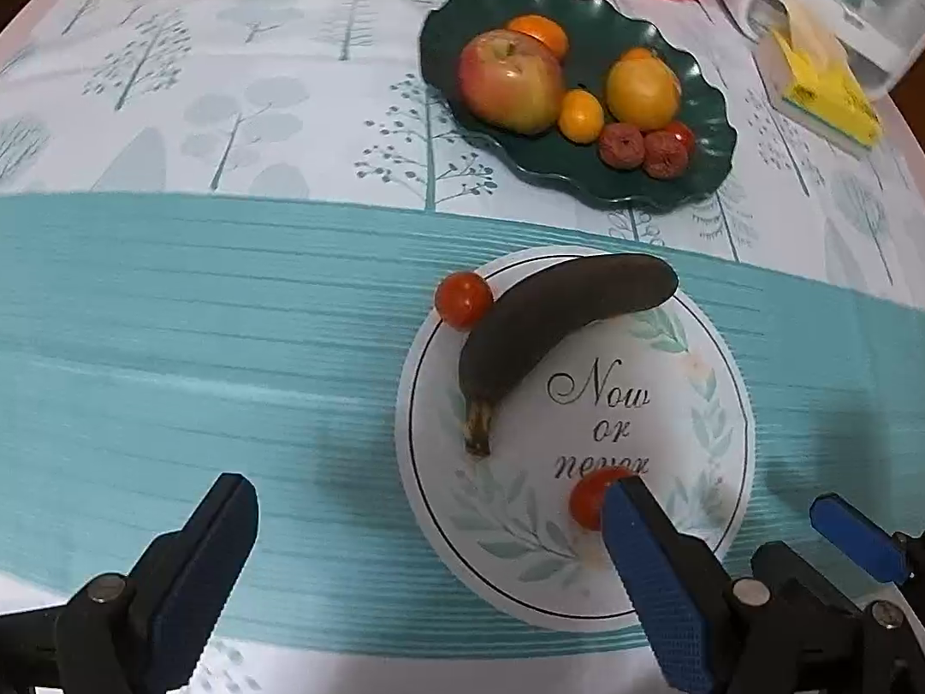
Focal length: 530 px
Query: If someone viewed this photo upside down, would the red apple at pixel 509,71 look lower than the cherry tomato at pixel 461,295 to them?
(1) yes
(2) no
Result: 1
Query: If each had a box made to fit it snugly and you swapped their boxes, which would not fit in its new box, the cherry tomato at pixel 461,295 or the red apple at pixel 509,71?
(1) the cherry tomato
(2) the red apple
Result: 2
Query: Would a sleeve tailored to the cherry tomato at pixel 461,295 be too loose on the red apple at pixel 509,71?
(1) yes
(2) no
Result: 2
